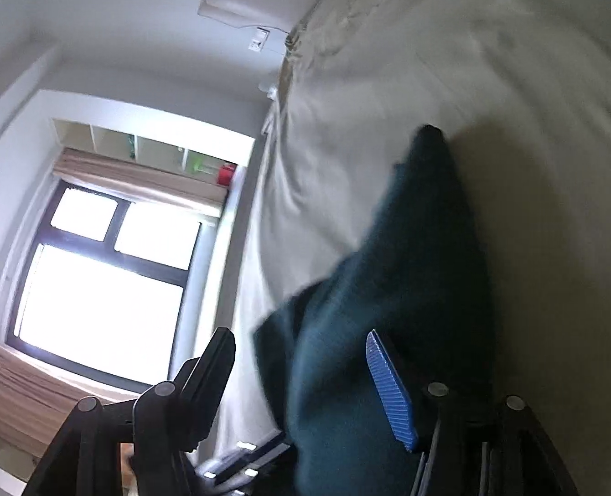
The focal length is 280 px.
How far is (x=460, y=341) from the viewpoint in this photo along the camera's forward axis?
0.112 m

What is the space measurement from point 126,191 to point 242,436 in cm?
279.2

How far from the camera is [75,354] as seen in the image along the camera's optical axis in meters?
1.927

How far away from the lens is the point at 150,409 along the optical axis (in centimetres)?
6.1

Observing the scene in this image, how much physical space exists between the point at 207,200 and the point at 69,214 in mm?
1727

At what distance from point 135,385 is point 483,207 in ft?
9.027

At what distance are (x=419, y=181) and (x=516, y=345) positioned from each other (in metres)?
0.109

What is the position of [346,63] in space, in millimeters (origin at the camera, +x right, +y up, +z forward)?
(72, 324, 416)

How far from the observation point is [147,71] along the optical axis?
1932mm

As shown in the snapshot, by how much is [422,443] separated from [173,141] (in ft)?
8.855

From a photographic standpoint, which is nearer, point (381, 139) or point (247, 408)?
point (381, 139)

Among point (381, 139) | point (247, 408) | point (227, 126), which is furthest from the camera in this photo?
point (227, 126)

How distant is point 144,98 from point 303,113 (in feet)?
7.027

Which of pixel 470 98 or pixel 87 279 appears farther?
pixel 87 279

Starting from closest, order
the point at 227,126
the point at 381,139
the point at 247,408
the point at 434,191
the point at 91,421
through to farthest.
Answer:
1. the point at 91,421
2. the point at 434,191
3. the point at 381,139
4. the point at 247,408
5. the point at 227,126

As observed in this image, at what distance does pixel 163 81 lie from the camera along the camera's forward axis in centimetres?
199.5

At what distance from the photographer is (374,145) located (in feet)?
0.895

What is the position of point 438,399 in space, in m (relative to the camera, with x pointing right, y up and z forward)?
(0.039, -0.043, 0.068)

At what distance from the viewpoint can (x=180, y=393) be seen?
0.071 m

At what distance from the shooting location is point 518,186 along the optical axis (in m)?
0.119

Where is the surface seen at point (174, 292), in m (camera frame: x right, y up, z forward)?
(-1.300, -0.427, 2.579)

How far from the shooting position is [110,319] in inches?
87.63

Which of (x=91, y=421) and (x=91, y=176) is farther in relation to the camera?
(x=91, y=176)
